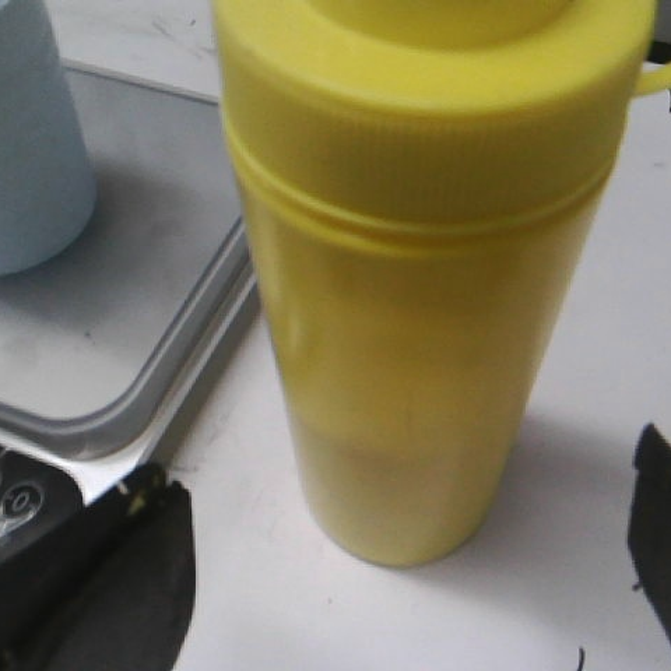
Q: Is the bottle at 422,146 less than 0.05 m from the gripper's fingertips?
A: No
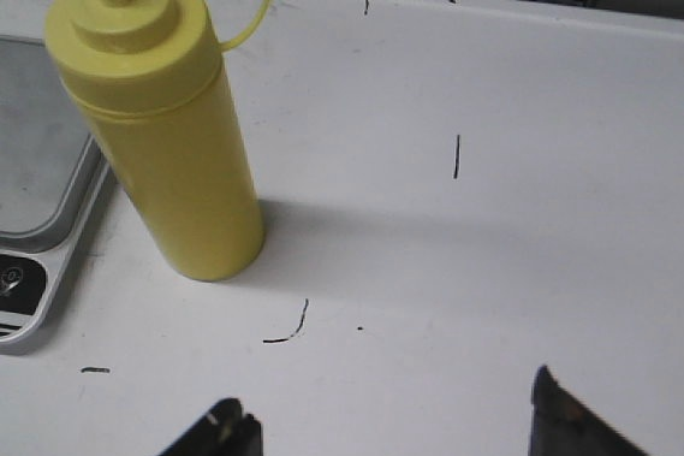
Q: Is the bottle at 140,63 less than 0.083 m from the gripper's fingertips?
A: No
